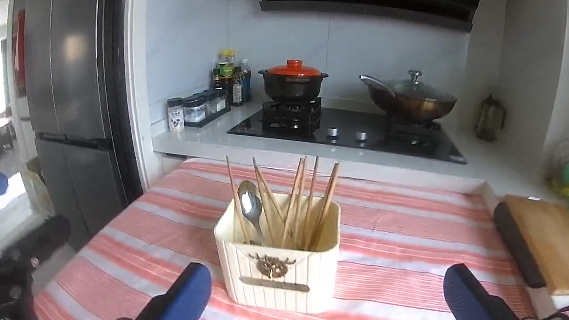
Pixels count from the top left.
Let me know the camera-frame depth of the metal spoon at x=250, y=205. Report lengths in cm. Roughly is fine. 42 centimetres
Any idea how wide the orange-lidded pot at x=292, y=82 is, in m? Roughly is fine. 0.20 metres
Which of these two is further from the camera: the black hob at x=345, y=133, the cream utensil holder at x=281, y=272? the black hob
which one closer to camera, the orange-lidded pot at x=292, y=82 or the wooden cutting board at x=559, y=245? the wooden cutting board
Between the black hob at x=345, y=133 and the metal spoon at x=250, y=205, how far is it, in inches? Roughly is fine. 22 inches
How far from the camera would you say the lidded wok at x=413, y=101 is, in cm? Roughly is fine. 81 centimetres
